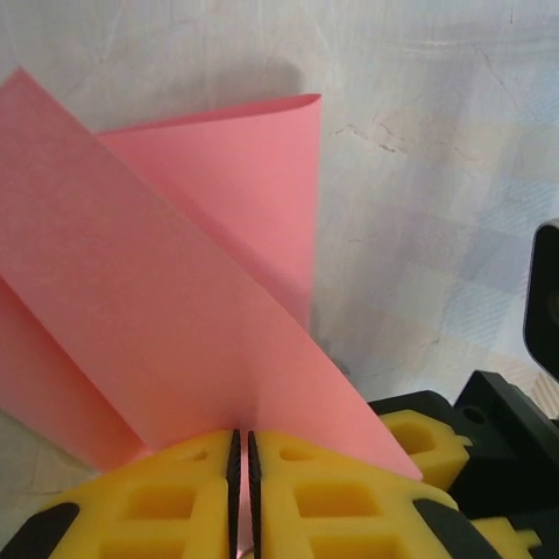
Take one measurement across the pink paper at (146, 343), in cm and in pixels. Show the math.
Actual size ≈ 3.0 cm
Edge pixels: (100, 390), (231, 261)
Apparent size = √((231 − 100)² + (390 − 261)²) = 184 px
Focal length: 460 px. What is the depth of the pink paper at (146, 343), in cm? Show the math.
Depth = focal length × actual size / apparent size = 460 × 3.0 / 184 = 7.5 cm
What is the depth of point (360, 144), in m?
0.119
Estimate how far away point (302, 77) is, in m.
0.095
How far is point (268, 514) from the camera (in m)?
0.063
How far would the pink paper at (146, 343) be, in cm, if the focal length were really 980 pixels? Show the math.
Depth = focal length × actual size / apparent size = 980 × 3.0 / 184 = 16.0 cm
